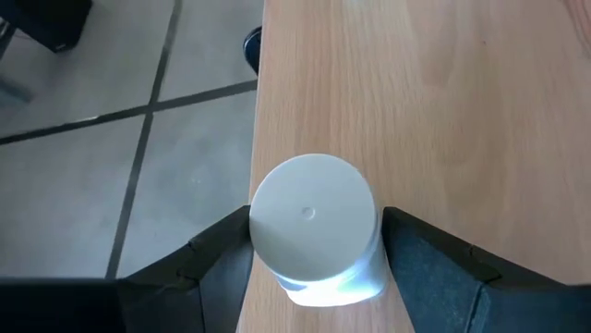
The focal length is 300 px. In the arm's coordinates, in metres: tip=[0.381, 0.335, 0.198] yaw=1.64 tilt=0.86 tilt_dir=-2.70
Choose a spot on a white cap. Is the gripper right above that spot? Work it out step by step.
White cap: at (315, 223)
Spot straight below the gripper: (325, 221)
Error right in the image: about 0.005 m (measured in the arm's xy plane; from this camera angle, the point appears left of the landing spot)
Error up in the image: about -0.007 m
Image right, in the arm's axes = (cos(yaw), sin(yaw)) = (cos(1.64), sin(1.64)) = (-0.069, 0.998)
Image up, in the arm's axes = (-sin(yaw), cos(yaw)) = (-0.998, -0.069)
Move = error right * image right + error up * image up = 0.005 * (-0.069, 0.998) + (-0.007) * (-0.998, -0.069) = (0.007, 0.005) m
New position = tip + move = (0.381, 0.335) + (0.007, 0.005) = (0.388, 0.340) m
Distance to move = sqrt(0.007^2 + 0.005^2) = 0.009 m
Lined up (within 0.02 m)? 0.009 < 0.02, so yes
